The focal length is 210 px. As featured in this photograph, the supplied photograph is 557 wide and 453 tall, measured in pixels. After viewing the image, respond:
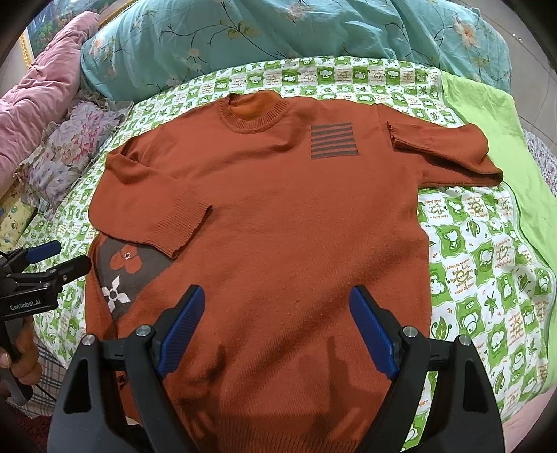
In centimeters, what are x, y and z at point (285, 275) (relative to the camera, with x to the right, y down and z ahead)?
(0.9, 4.2, 20.4)

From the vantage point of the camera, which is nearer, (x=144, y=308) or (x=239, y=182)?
(x=144, y=308)

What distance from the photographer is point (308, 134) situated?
31.6cm

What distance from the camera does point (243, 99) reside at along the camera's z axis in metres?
0.36

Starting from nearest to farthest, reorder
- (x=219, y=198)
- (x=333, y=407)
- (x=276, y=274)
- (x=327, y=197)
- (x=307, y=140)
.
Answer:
(x=333, y=407) → (x=276, y=274) → (x=327, y=197) → (x=219, y=198) → (x=307, y=140)

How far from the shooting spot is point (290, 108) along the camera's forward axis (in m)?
0.33

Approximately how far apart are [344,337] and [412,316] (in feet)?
0.20

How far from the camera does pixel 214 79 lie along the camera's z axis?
407 mm

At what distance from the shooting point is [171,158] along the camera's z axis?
0.34 m

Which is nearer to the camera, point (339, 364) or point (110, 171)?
point (339, 364)

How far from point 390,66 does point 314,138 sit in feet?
0.97

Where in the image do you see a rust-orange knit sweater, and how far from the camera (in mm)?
[296, 216], 242 mm

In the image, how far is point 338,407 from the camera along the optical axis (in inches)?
4.94

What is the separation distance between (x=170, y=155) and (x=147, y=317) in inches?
11.14

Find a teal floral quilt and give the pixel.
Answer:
(278, 31)

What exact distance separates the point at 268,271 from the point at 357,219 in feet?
0.35

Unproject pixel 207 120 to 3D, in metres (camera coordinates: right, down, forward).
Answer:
(-0.140, -0.226, 0.377)

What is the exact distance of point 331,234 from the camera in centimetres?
21.5

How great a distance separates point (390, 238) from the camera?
17.8 cm

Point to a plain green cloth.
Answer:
[493,115]
